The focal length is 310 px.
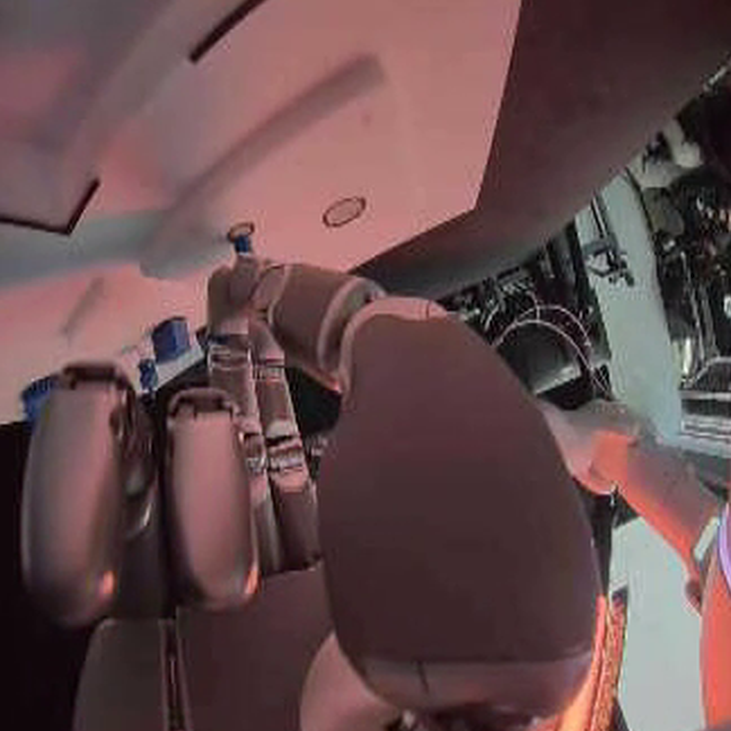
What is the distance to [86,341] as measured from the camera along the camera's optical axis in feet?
0.44

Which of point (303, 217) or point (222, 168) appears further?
point (303, 217)

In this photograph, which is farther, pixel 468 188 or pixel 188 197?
pixel 468 188

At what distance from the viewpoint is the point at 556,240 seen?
534mm

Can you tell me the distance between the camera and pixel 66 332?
0.11 meters

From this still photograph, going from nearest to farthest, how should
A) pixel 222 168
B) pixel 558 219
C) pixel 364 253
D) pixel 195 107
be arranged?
1. pixel 195 107
2. pixel 222 168
3. pixel 364 253
4. pixel 558 219

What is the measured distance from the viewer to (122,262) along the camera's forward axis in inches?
3.93

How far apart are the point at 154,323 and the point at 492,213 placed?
0.28 meters

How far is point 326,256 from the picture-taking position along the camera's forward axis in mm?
195

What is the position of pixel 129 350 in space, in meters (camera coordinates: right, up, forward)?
(-0.164, 0.011, 0.172)

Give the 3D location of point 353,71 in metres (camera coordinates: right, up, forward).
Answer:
(-0.002, 0.073, 0.078)

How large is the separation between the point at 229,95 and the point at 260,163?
0.095 feet

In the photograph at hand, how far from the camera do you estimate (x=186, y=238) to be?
0.11m

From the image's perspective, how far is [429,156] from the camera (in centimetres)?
14.2

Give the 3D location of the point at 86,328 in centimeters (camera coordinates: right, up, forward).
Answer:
(-15.2, 1.9, 12.2)

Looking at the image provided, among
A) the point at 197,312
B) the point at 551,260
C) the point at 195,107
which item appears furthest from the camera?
the point at 551,260

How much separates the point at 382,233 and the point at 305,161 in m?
0.11

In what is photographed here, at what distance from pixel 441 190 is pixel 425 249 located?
106 millimetres

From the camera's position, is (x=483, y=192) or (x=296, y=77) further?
(x=483, y=192)

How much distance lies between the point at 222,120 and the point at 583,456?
0.55m

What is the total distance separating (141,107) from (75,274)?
74 mm

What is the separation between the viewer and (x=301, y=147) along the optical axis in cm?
9.8

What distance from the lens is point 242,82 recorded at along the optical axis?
0.06m
